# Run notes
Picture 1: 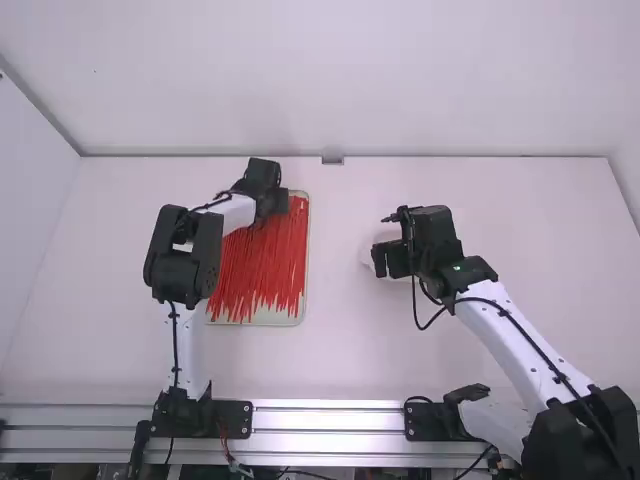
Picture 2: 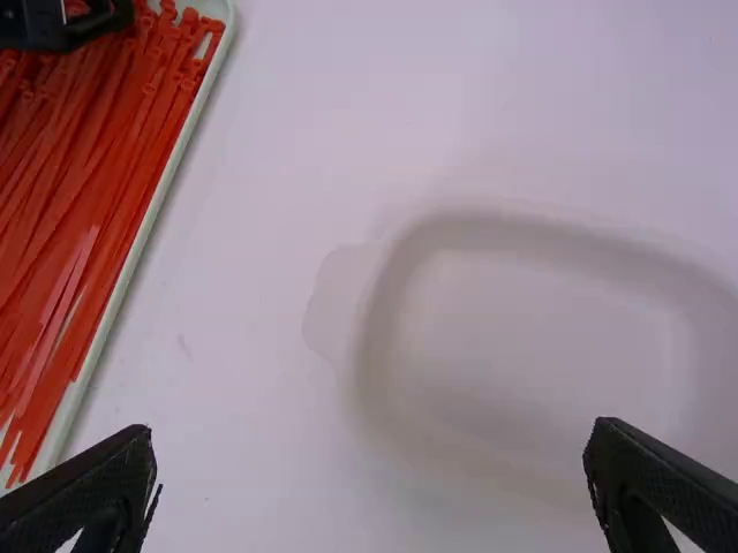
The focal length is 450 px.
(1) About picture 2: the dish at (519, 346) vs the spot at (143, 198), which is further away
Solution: the spot at (143, 198)
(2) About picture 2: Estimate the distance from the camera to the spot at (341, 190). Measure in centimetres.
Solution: 29.0 centimetres
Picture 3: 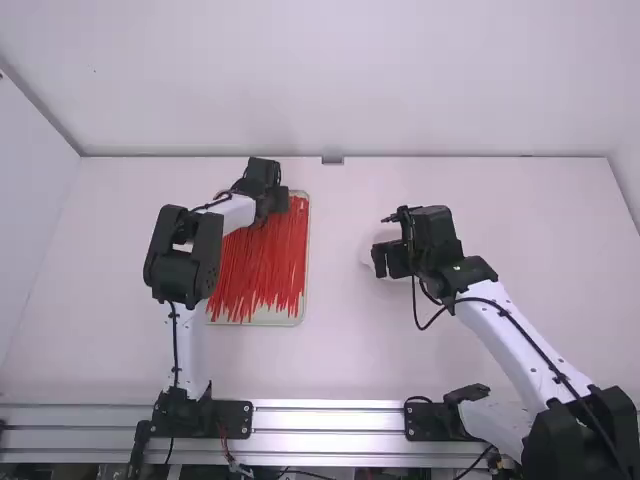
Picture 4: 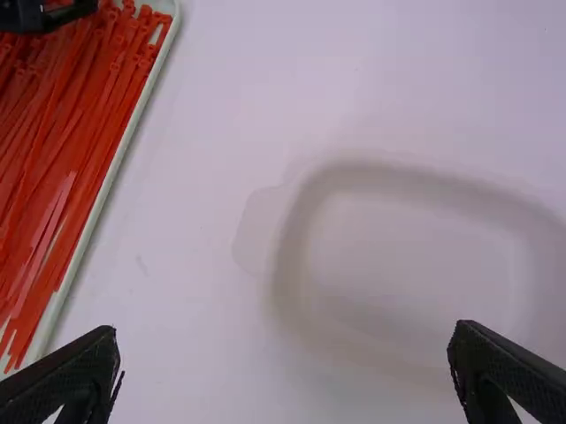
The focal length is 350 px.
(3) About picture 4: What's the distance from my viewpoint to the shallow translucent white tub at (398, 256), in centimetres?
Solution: 25.2 centimetres
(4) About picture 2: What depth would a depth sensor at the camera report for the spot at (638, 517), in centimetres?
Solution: 8.1 centimetres
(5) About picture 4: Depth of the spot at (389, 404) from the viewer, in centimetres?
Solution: 23.3 centimetres
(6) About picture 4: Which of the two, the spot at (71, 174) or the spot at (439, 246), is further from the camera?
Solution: the spot at (71, 174)
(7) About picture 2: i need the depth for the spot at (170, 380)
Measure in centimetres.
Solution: 27.3 centimetres
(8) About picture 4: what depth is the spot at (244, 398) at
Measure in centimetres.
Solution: 24.4 centimetres
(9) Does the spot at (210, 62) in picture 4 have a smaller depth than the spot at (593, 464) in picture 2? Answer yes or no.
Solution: no
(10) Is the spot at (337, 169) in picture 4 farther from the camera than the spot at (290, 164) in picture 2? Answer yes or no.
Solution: no
